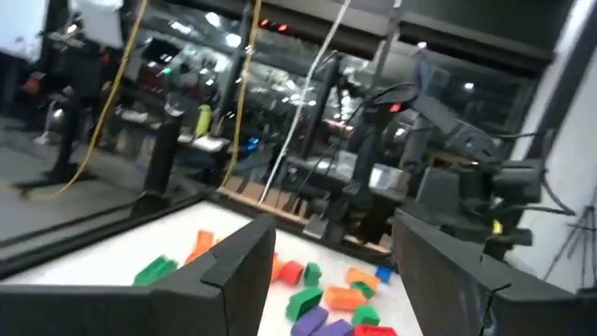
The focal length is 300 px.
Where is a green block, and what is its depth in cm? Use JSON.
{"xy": [305, 299], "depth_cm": 43.9}
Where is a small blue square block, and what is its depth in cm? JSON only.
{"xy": [382, 272], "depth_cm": 64.2}
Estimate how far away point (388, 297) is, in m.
0.567
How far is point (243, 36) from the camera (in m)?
2.150
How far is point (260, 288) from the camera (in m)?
0.078
